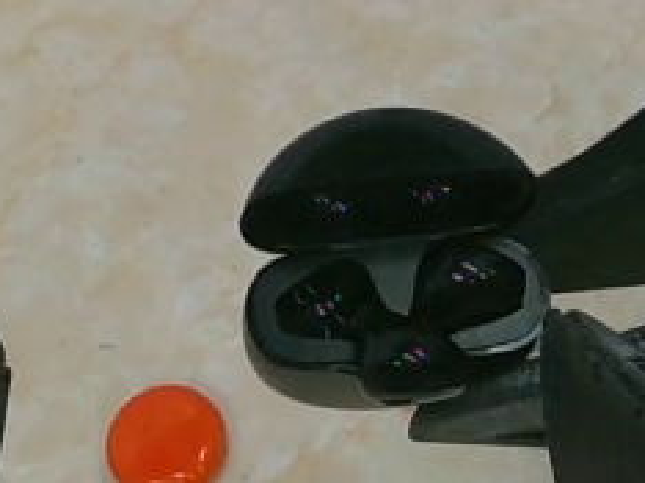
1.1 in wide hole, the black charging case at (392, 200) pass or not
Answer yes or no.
No.
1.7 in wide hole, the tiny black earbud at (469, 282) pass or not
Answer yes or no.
Yes.
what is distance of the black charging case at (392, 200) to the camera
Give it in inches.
Around 6 in.
